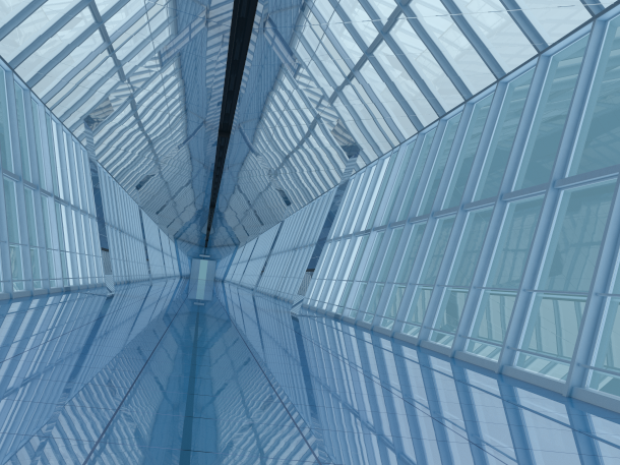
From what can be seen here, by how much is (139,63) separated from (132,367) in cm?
740

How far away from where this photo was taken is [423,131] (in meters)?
21.0

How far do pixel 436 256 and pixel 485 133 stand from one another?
1506cm

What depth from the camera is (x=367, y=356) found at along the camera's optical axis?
11401mm

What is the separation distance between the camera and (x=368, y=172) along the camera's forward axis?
2366cm

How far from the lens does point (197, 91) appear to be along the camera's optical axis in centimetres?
1458

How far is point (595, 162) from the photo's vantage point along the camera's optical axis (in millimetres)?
32824

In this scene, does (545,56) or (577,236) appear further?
(577,236)

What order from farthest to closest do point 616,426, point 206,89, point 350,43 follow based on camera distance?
point 206,89
point 350,43
point 616,426

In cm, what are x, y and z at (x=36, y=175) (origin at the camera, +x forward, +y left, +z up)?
(2020, 632, 127)

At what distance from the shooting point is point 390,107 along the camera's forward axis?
673 inches

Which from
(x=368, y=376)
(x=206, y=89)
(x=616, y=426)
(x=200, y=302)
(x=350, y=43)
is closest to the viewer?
(x=616, y=426)

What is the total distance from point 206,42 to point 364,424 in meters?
6.65

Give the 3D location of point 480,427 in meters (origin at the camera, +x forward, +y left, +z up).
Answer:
(6.19, -1.08, -1.18)

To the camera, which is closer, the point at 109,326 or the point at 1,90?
the point at 109,326

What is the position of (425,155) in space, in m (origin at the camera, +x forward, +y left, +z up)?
(35.47, -4.65, 3.07)

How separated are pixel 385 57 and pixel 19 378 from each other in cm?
783

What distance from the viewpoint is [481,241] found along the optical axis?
2933cm

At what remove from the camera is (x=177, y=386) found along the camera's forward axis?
21.6 feet

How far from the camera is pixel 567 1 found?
10.4m

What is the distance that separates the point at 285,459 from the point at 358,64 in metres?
9.07

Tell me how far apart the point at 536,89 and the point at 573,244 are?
18211 millimetres

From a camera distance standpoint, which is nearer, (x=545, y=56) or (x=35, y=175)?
(x=545, y=56)
